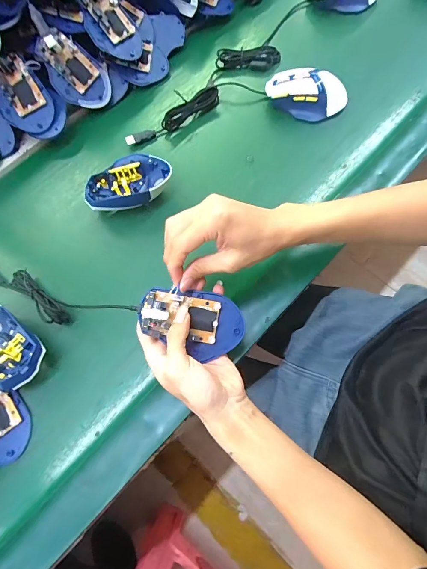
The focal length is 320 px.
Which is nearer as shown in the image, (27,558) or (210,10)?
(27,558)

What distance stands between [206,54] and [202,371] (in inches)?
21.22

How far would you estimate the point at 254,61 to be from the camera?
1.683 feet

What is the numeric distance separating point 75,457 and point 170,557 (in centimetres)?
59.8

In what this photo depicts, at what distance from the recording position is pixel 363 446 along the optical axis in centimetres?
36.4

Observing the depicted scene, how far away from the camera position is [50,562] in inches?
12.55

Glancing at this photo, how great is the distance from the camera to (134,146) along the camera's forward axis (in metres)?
0.485

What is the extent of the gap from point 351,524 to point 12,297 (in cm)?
46.6

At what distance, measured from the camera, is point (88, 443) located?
0.355m

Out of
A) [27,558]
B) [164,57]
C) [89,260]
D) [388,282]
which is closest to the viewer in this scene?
[27,558]

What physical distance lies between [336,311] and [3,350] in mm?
444

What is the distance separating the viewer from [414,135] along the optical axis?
45.6cm

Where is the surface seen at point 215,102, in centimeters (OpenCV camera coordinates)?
(0.4, -28.9, 50.4)

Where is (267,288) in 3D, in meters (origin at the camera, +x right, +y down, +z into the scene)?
(0.069, 0.006, 0.410)

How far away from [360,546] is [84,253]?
0.445m

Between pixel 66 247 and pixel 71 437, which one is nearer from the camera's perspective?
pixel 71 437

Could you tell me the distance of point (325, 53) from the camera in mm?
630

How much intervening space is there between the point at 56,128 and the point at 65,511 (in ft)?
1.620

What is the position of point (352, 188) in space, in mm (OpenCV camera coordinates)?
(190, -131, 435)

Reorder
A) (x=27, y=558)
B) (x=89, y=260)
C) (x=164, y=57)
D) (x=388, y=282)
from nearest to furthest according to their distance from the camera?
1. (x=27, y=558)
2. (x=89, y=260)
3. (x=164, y=57)
4. (x=388, y=282)

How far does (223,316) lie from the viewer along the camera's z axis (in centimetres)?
33.8

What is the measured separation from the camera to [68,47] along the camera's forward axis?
18.12 inches

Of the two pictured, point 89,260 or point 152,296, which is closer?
point 152,296
